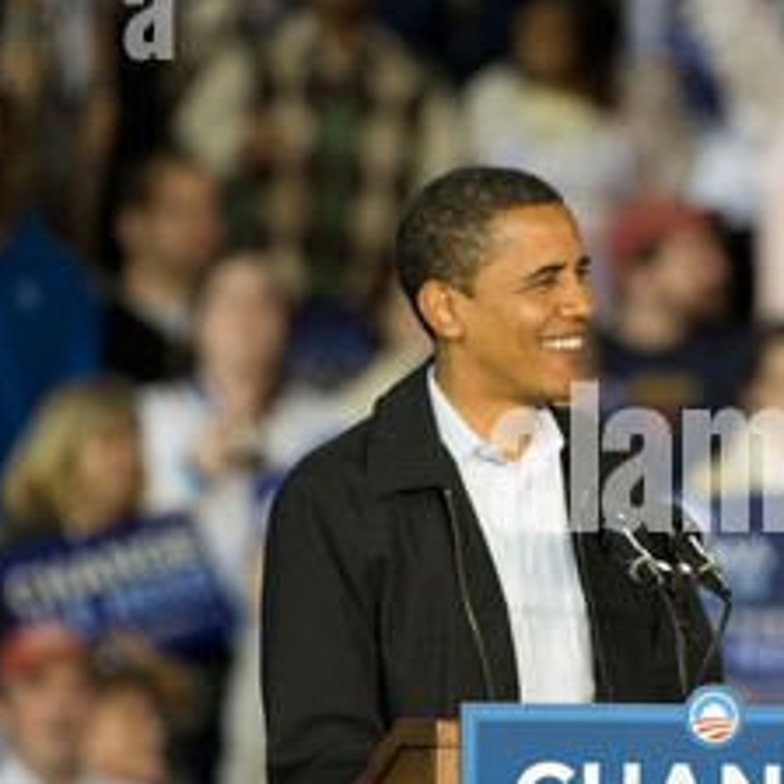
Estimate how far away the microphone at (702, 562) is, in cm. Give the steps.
Edges: (678, 511), (729, 605)
Physical span across the line of sight ≈ 12.6 cm
Apparent span = sqrt((729 - 678)^2 + (605 - 511)^2) = 107 px
Focal length ≈ 6100 px
Depth = focal length * physical span / apparent span = 6100 * 12.6 / 107 = 718.3 cm
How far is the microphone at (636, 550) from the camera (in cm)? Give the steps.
Edges: (599, 543), (670, 543)
Physical span across the line of sight ≈ 8.4 cm
Apparent span = 670 - 599 = 71 px
Depth = focal length * physical span / apparent span = 6100 * 8.4 / 71 = 721.7 cm
